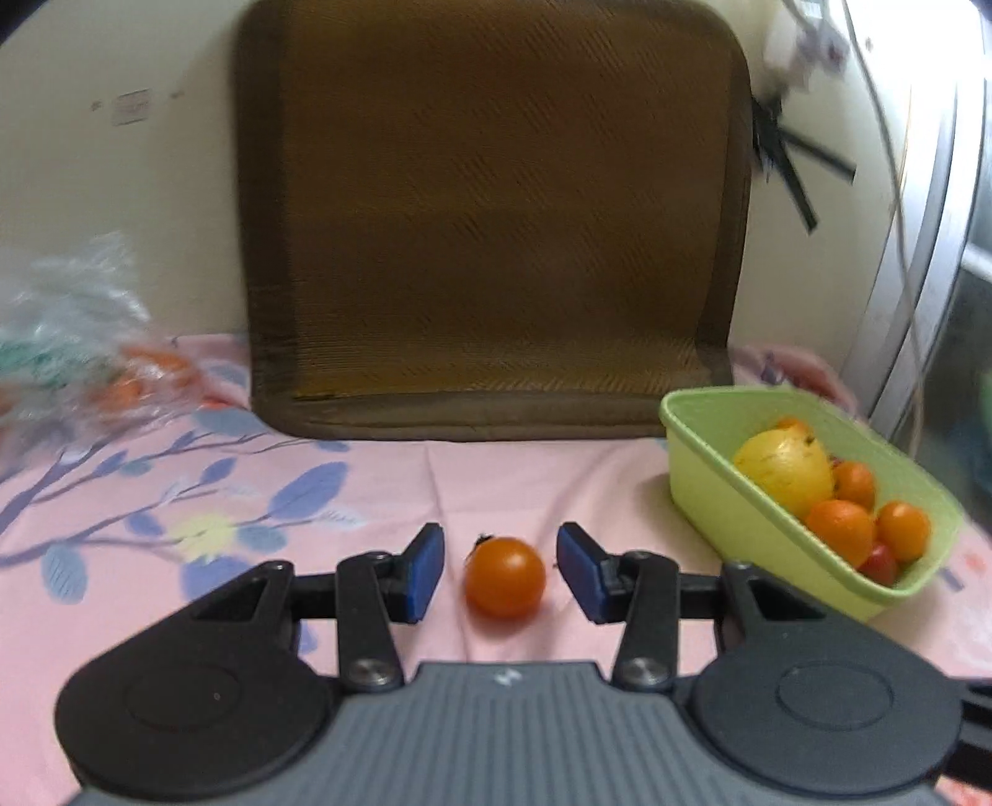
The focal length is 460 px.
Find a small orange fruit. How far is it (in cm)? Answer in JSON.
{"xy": [506, 577], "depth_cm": 15.8}
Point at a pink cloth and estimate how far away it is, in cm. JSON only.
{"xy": [186, 496], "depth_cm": 18.9}
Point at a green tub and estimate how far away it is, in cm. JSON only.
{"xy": [713, 496], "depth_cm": 20.0}
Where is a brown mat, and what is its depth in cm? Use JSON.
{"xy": [490, 217], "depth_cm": 28.3}
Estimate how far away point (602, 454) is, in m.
0.279
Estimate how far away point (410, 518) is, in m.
0.208
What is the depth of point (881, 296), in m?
0.403
